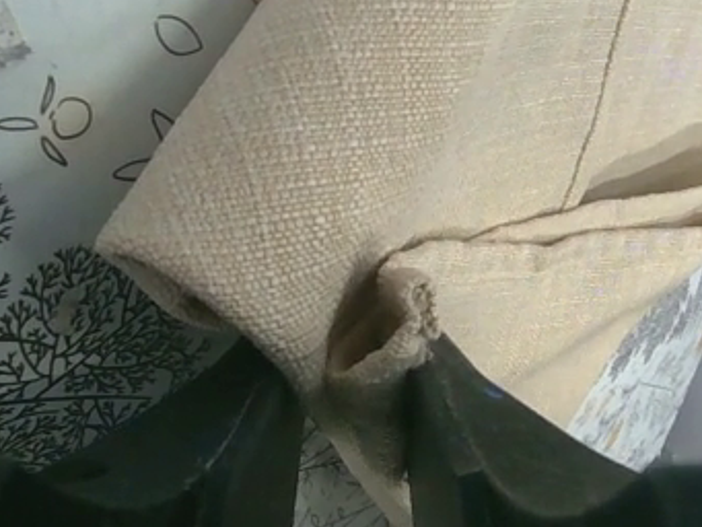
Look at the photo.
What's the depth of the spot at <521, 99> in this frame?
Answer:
Around 18.2 cm.
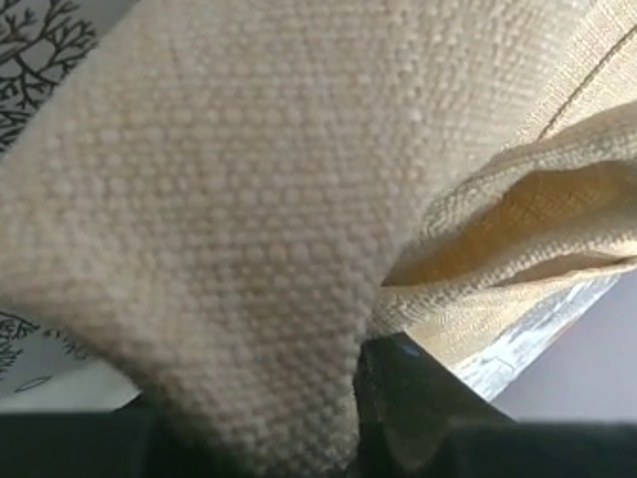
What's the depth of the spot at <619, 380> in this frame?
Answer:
Around 65.3 cm.
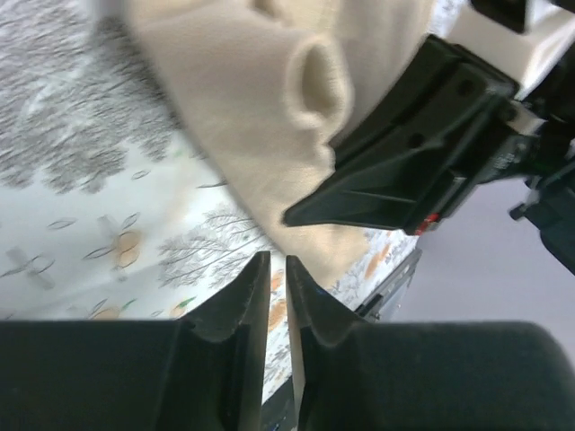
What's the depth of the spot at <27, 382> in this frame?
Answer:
Around 3.0 cm.
